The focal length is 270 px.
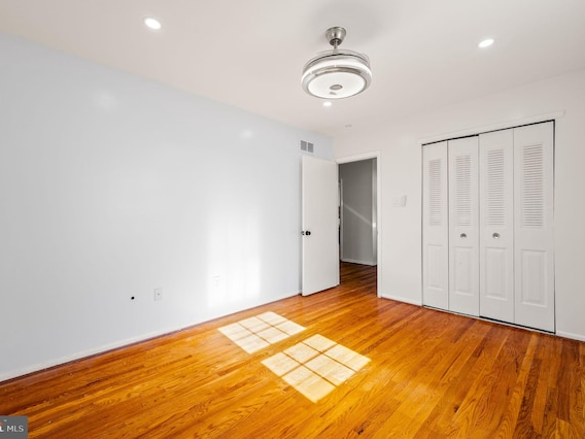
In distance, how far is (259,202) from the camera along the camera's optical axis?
12.0 feet

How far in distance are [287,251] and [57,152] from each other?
2.85 metres

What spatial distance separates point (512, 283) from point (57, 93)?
4778mm

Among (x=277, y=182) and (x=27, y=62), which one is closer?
(x=27, y=62)

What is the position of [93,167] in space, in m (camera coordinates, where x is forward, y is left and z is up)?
(2.34, 1.78, 0.46)

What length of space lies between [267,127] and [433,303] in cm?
325

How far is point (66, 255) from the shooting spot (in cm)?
221

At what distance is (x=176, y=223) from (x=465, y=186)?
339cm

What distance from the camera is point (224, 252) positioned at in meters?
3.26

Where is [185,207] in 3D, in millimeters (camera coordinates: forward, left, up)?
(2927, 1182, 130)

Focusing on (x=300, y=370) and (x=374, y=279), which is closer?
(x=300, y=370)

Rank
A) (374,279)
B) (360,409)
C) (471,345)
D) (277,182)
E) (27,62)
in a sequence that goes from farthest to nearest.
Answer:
(374,279) → (277,182) → (471,345) → (27,62) → (360,409)

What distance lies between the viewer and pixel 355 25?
1933mm

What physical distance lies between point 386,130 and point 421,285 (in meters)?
2.24

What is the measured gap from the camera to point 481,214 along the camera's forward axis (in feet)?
10.4

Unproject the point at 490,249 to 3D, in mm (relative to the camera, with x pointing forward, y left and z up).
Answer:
(3129, -2271, -350)

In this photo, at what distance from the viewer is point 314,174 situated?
13.9ft

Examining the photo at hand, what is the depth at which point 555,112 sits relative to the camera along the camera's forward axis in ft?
8.92

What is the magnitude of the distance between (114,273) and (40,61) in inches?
72.8

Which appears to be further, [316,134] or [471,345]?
[316,134]

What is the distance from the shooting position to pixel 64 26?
1.92 m

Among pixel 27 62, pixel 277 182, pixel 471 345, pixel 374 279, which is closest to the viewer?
pixel 27 62

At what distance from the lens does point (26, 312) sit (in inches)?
80.1
